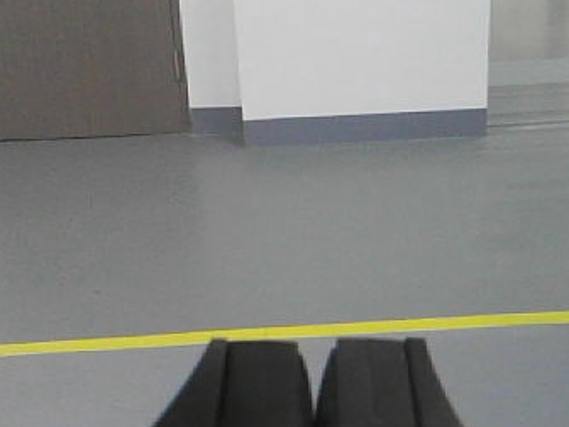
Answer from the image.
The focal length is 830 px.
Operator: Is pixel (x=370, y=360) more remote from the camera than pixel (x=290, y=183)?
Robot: nope
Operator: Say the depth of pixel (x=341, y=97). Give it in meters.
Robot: 3.23 metres
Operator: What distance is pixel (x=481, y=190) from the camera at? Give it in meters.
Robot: 2.71 metres
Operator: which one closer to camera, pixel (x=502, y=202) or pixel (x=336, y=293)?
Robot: pixel (x=336, y=293)
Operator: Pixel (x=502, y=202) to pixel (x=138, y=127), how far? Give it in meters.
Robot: 1.63 metres
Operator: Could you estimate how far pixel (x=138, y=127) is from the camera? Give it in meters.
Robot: 3.53 metres
